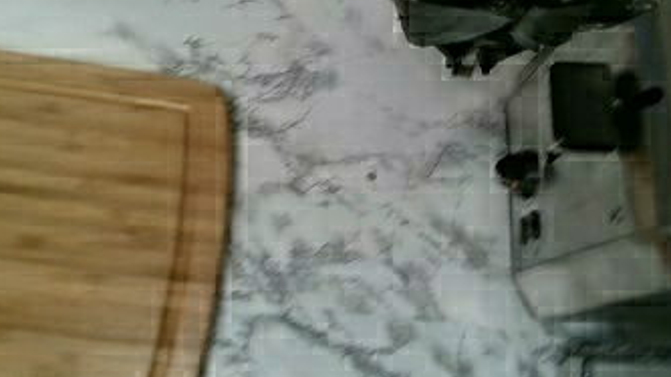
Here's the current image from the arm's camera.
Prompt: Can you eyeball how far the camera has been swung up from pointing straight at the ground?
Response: 15 deg.

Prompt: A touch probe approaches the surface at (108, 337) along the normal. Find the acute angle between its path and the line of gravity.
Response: 1 deg.

